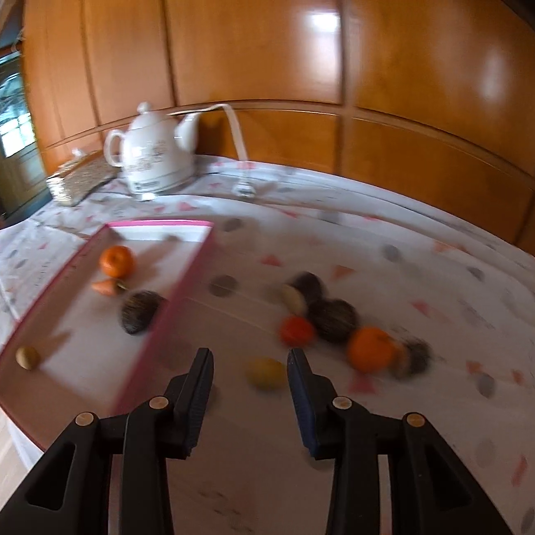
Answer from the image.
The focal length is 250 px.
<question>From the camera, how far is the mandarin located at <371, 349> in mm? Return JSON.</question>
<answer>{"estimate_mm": 176}</answer>
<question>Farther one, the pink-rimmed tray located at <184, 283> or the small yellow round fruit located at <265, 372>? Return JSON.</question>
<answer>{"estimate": "pink-rimmed tray"}</answer>
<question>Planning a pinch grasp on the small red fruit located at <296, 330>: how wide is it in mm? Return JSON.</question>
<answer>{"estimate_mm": 29}</answer>
